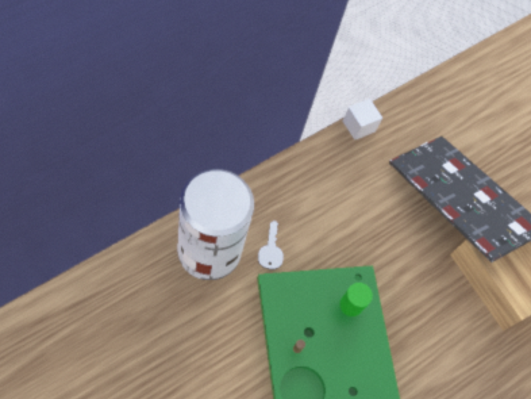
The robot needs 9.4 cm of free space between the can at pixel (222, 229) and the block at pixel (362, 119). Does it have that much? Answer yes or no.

yes

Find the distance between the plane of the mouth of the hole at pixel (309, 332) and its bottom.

roughly 0.9 cm

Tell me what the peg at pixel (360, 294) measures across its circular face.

roughly 2.5 cm

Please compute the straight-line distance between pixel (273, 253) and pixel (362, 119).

roughly 18.6 cm

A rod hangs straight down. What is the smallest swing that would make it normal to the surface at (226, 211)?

roughly 0 deg

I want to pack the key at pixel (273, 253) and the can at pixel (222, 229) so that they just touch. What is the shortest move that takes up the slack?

roughly 1.9 cm

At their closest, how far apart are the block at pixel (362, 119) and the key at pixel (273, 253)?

roughly 14.4 cm

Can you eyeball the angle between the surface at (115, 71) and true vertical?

roughly 0 deg

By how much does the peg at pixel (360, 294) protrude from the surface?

roughly 3.3 cm

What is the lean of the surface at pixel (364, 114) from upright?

roughly 89 deg

